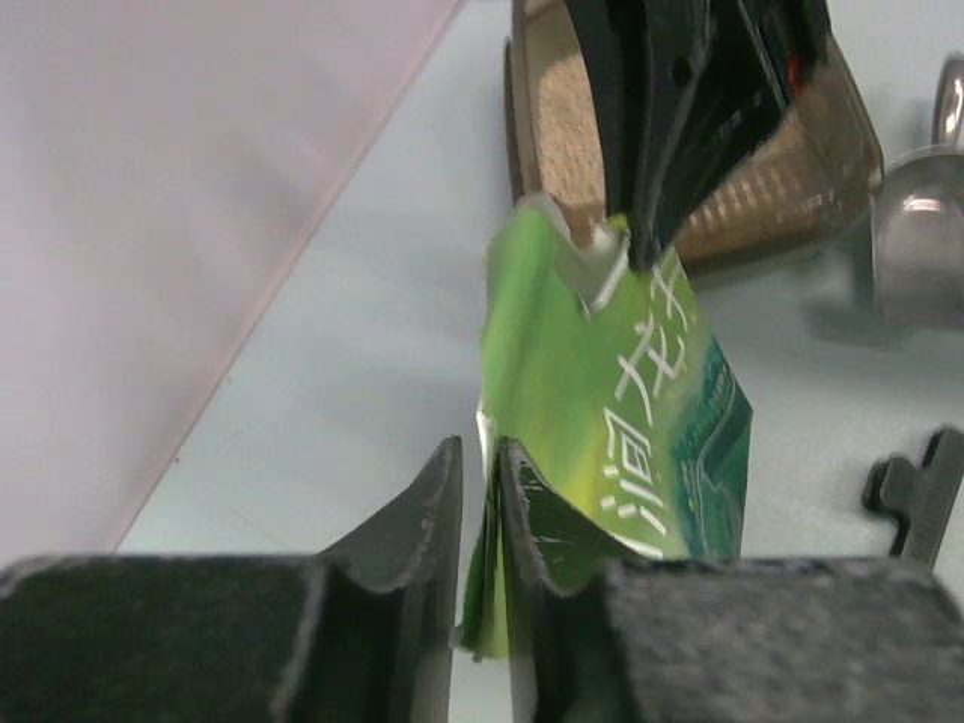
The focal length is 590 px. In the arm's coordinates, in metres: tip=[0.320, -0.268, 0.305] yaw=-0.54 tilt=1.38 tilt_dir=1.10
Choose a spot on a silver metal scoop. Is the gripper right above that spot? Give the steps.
Silver metal scoop: at (919, 202)
Spot straight below the gripper: (638, 584)
Error right in the picture ≈ 0.237 m
Error up in the picture ≈ 0.250 m
Picture right, in the arm's axes = (cos(yaw), sin(yaw)) = (cos(-0.54), sin(-0.54)) = (0.858, -0.514)
Picture up, in the arm's axes = (-sin(yaw), cos(yaw)) = (0.514, 0.858)
Move = error right × picture right + error up × picture up = 0.237 × (0.858, -0.514) + 0.250 × (0.514, 0.858) = (0.332, 0.093) m
New position = tip + move = (0.320, -0.268) + (0.332, 0.093) = (0.652, -0.175) m
Distance to move = √(0.332² + 0.093²) = 0.345 m
Lined up (within 0.02 m)? 0.345 ≥ 0.02, so no
